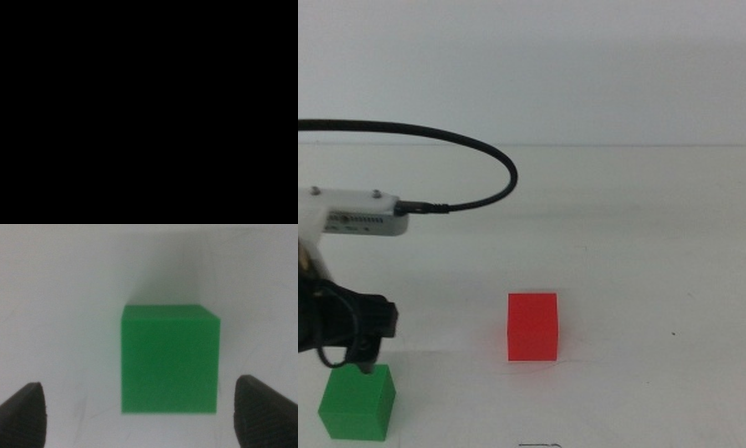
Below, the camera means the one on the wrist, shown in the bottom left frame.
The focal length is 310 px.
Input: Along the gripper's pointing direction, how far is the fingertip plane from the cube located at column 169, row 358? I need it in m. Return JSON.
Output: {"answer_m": 0.037}
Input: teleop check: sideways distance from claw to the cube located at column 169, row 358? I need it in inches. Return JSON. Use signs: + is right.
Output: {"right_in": 0.6}
